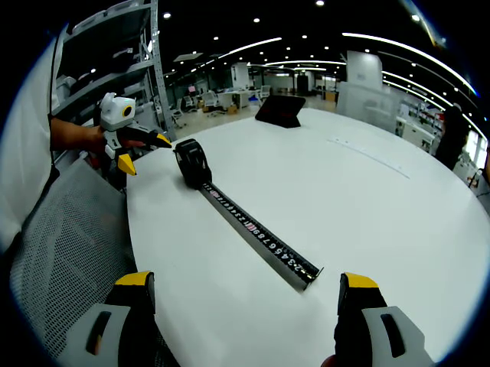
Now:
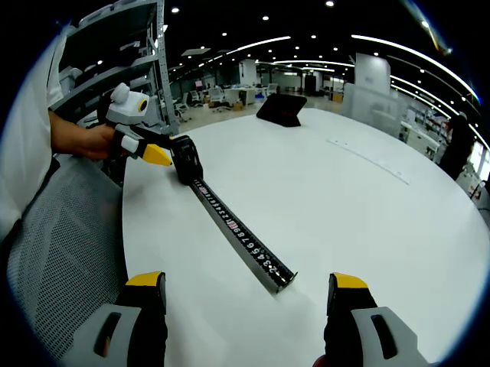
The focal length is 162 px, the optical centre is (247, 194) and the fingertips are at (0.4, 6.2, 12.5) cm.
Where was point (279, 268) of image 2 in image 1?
[304, 265]
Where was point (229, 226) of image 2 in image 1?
[248, 228]
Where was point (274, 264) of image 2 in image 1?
[298, 262]
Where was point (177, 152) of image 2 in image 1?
[184, 156]
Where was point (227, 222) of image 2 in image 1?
[244, 224]
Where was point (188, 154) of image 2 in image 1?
[196, 157]
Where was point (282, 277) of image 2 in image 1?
[308, 274]
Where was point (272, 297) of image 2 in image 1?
[299, 293]
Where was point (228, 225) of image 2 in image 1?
[247, 228]
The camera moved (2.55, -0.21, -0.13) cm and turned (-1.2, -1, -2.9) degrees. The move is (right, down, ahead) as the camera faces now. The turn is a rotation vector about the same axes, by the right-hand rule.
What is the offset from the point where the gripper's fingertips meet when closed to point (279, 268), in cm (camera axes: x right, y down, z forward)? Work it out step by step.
In image 1: (304, 265)
Lens distortion: too large to triangulate
Depth ≈ 15.6 cm
Right of the camera ≈ 3.4 cm
Down from the camera ≈ 7.8 cm
Offset = (right, down, depth) − fingertips = (3.4, 7.8, 15.6) − (0.4, 6.2, 12.5) = (3.0, 1.6, 3.1) cm
If I closed now, would that point be between the fingertips? no
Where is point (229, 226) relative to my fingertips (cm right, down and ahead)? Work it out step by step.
In image 1: (248, 228)
Lens distortion: small
With the camera's turn undone = (248, 228) rotated by (1.2, 1, 2.9) degrees = (249, 225)
Parallax in x = 249 − 229 = 20 px
Pixels from centre = 249 − 247 = 2 px
Depth = (focal length × move right − pixels from centre × move ahead) ÷ parallax = (162 × 2.55 − 2 × (-0.13)) ÷ 20 = (413.1 − (-0.26)) ÷ 20 = 413.36 ÷ 20 = 20.7 cm
Right of the camera = (x − centre x) × depth ÷ focal length = (229 − 247) × 20.7 ÷ 162 = -2.3 cm
Down from the camera = (y − centre y) × depth ÷ focal length = (226 − 194) × 20.7 ÷ 162 = 4.1 cm
Offset = (right, down, depth) − fingertips = (-2.3, 4.1, 20.7) − (0.4, 6.2, 12.5) = (-2.7, -2.1, 8.2) cm
If I closed now, would that point be between the fingertips? no
